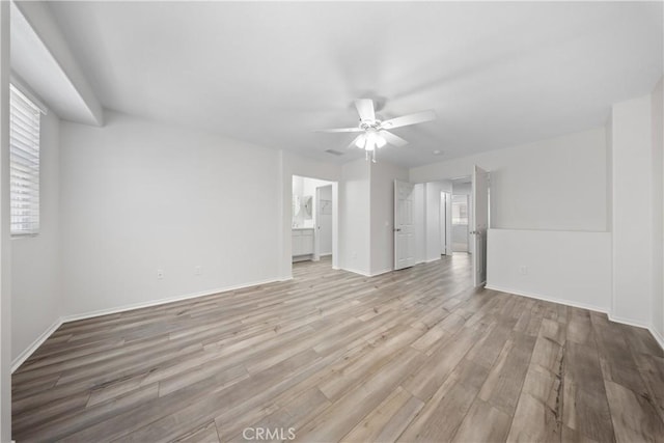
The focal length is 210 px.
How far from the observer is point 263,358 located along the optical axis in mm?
1814

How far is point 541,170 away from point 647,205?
1.41 m

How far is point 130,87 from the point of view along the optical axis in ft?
7.15

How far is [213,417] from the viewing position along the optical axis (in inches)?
50.3

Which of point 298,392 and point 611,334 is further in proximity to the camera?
point 611,334

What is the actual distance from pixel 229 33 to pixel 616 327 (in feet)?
15.4

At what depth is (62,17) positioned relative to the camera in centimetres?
140

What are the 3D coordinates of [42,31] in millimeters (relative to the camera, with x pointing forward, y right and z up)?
(1341, -1827, 1196)

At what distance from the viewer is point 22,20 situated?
1.21 m

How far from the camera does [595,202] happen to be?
3.13 meters

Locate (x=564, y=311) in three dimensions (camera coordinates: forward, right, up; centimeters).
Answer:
(277, 303, -117)

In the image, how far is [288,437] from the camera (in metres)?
1.16

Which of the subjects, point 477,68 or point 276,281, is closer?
point 477,68

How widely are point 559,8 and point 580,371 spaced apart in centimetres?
257

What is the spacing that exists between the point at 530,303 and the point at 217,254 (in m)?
4.76

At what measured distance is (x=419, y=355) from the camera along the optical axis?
185cm

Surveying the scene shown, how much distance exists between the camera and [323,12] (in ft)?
4.48

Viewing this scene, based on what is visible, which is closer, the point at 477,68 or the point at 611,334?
the point at 477,68

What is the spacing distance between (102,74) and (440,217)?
24.4 ft

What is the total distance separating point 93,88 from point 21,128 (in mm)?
690

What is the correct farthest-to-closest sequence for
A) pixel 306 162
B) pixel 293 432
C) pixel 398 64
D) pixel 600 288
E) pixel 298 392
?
pixel 306 162
pixel 600 288
pixel 398 64
pixel 298 392
pixel 293 432

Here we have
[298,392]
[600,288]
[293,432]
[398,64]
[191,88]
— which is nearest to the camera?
[293,432]

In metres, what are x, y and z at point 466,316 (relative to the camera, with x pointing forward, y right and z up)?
(2.60, 1.64, -1.16)
